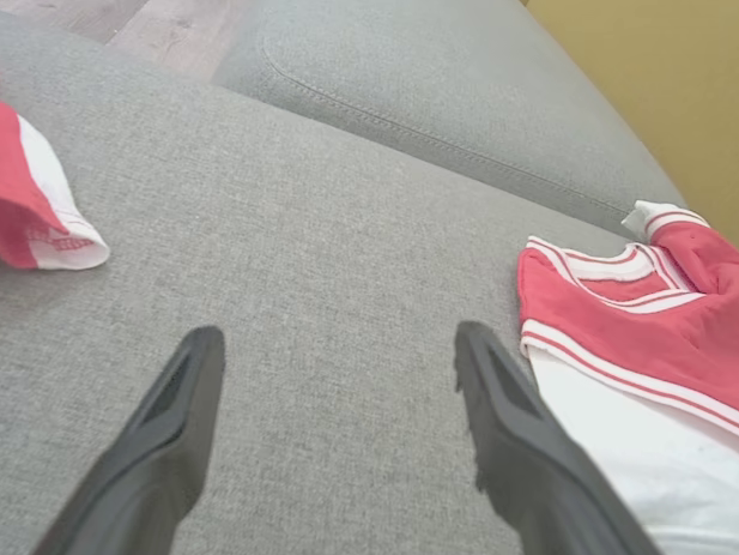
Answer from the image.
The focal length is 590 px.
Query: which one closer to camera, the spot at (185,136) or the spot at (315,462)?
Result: the spot at (315,462)
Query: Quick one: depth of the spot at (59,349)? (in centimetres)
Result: 17.3cm
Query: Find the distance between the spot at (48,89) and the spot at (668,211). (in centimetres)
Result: 41.3cm
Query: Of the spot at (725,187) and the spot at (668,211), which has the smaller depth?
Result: the spot at (668,211)
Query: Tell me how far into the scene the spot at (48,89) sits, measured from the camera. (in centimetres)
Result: 28.6cm
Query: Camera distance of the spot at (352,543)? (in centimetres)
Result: 16.6cm
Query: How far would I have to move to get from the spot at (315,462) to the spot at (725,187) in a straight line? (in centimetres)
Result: 72.6cm
